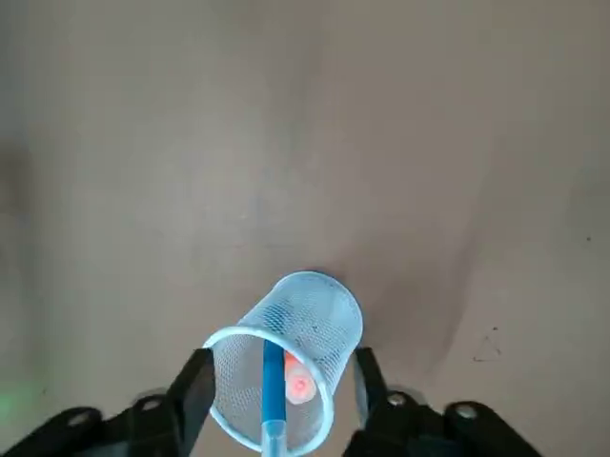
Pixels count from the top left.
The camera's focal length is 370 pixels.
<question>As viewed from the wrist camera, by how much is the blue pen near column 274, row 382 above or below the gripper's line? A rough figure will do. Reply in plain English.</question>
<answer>The vertical component of the blue pen near column 274, row 382's offset from the gripper axis, in the wrist image, is 5 cm down.</answer>
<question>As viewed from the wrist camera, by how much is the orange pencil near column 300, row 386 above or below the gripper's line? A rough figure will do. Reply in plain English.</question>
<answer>The vertical component of the orange pencil near column 300, row 386's offset from the gripper axis, in the wrist image, is 5 cm down.</answer>
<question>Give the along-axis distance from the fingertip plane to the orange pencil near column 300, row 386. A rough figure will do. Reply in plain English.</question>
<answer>Counting only the direction the gripper points, the orange pencil near column 300, row 386 is ahead of the jaw tips by 7 cm.</answer>
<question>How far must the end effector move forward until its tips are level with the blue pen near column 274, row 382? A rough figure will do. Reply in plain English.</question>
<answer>For the fingertips to be even with the blue pen near column 274, row 382, the arm must advance 6 cm.</answer>
